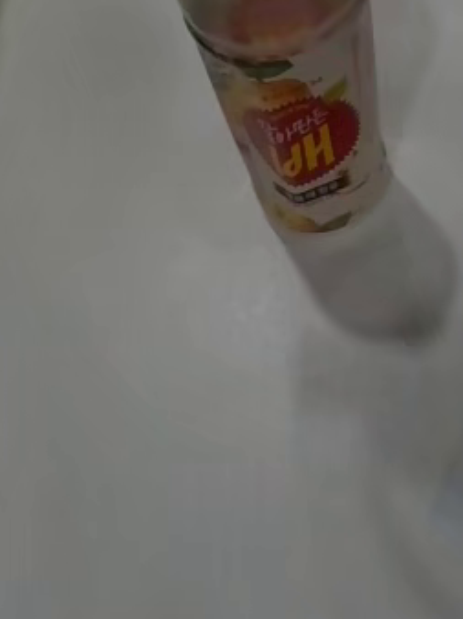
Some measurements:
From the camera's point of view, is point x=410, y=607 more than 0.5 m away? Answer yes or no.
No
I'd like to know the distance between point x=390, y=77 and point x=330, y=206.
Approx. 0.102 m
How far does point x=359, y=374 lie from the point of view of this shot?
Approx. 0.341 m
Give me the range from the camera to point x=107, y=491.
Approx. 0.350 m
how far apart point x=107, y=491 and point x=410, y=607
Approx. 0.152 m
